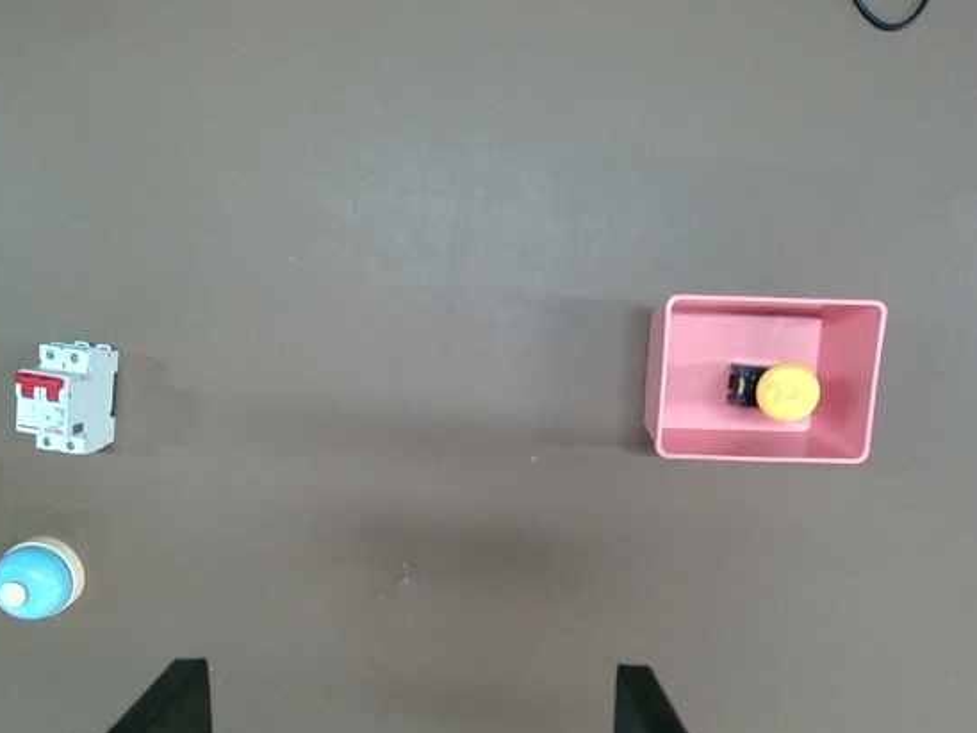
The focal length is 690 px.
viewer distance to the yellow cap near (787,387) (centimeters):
44.2
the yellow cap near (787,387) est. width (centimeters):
4.0
